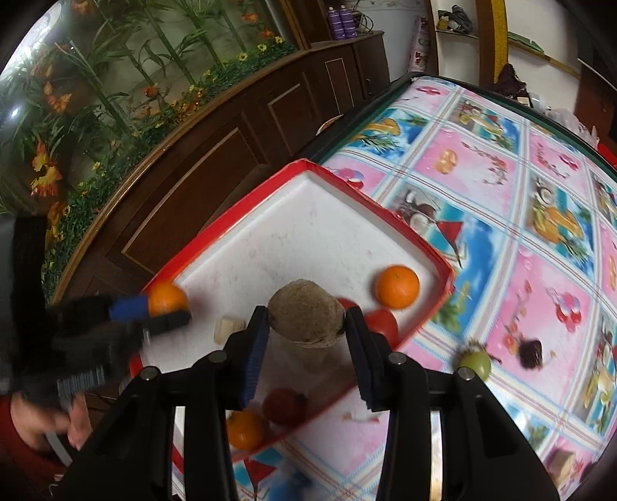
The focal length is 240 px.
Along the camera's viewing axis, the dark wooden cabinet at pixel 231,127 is 32 inches out.
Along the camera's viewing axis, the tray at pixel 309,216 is 10 inches out.
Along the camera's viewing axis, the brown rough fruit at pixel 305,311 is 4 inches out.
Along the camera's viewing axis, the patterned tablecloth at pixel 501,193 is 8 inches out.
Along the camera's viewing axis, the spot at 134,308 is 5 inches out.
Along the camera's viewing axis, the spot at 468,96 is 12 inches out.
